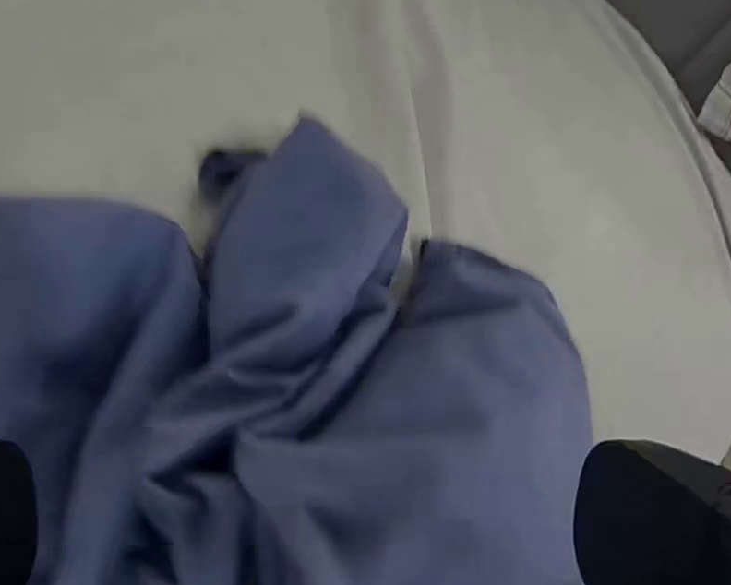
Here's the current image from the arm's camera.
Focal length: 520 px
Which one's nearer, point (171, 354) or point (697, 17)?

point (171, 354)

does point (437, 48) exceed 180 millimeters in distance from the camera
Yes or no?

Yes

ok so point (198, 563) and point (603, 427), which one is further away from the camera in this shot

point (603, 427)

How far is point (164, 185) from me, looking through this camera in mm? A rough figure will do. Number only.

221

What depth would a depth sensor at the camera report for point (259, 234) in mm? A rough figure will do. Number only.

199

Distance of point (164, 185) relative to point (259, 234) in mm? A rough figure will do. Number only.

60

